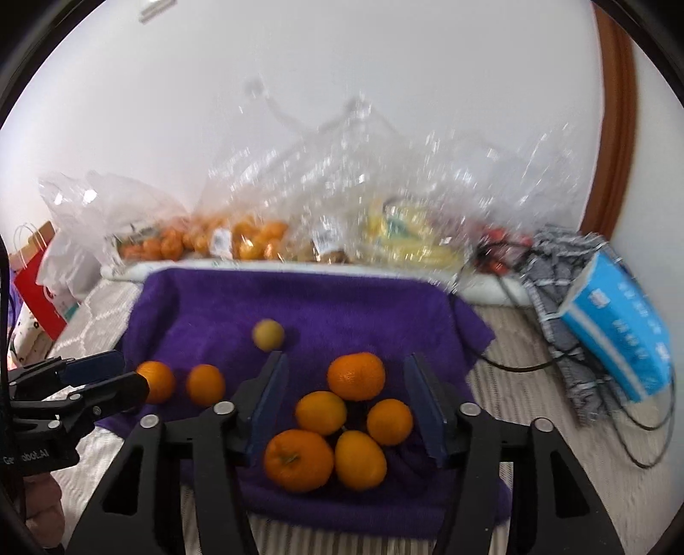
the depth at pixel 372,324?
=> roughly 25.0 centimeters
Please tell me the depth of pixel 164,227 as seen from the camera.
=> roughly 37.5 centimeters
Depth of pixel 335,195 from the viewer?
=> roughly 30.8 centimeters
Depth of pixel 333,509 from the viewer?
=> roughly 10.9 centimeters
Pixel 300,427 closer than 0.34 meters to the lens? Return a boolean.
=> true
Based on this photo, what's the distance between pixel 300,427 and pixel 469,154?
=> roughly 39.9 centimeters
